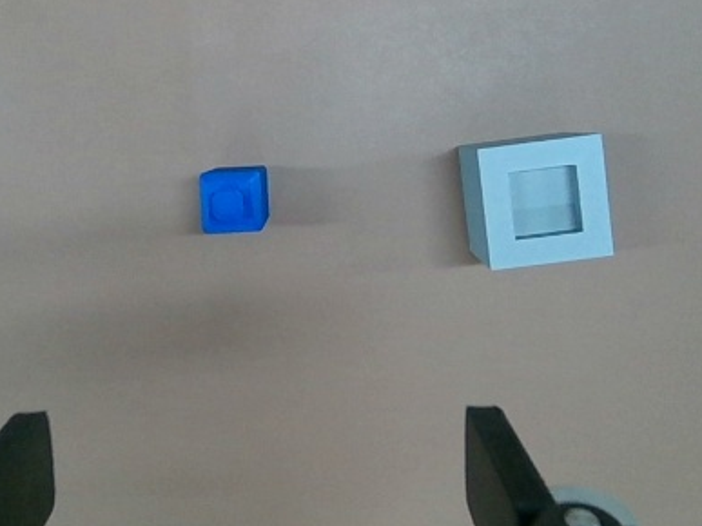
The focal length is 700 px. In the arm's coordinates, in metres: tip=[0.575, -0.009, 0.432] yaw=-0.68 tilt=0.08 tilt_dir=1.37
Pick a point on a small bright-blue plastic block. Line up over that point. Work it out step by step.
Small bright-blue plastic block: at (234, 191)
Going straight down, the gripper lands at: (320, 197)
Error right in the image ≈ -0.062 m
Error up in the image ≈ 0.013 m
Image right, in the arm's axes = (cos(yaw), sin(yaw)) = (cos(-0.68), sin(-0.68)) = (0.778, -0.629)
Image up, in the arm's axes = (-sin(yaw), cos(yaw)) = (0.629, 0.778)
Move = error right × image right + error up × image up = -0.062 × (0.778, -0.629) + 0.013 × (0.629, 0.778) = (-0.040, 0.049) m
New position = tip + move = (0.575, -0.009) + (-0.040, 0.049) = (0.535, 0.040) m
Distance to move = √((-0.040)² + 0.049²) = 0.063 m
Already lined up (within 0.02 m)? 0.063 ≥ 0.02, so no
